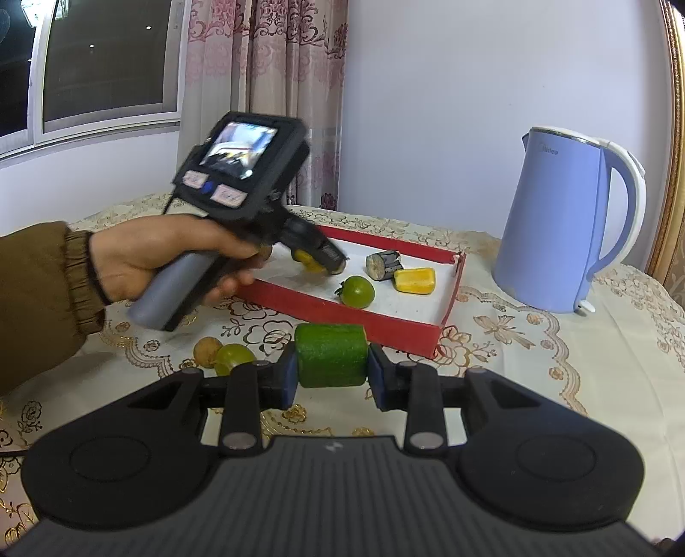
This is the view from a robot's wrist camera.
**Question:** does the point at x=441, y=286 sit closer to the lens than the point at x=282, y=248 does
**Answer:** yes

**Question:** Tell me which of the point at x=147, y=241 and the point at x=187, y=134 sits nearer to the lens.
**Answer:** point at x=147, y=241

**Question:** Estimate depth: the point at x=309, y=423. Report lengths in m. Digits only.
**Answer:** 0.207

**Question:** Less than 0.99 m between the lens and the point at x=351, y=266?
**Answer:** yes

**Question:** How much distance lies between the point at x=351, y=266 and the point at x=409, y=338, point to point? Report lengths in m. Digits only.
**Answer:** 0.180

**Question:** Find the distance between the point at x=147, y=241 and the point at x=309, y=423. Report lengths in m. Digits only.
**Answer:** 0.170

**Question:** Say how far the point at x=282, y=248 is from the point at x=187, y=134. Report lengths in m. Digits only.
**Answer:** 0.747

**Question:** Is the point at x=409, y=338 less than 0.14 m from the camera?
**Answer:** no

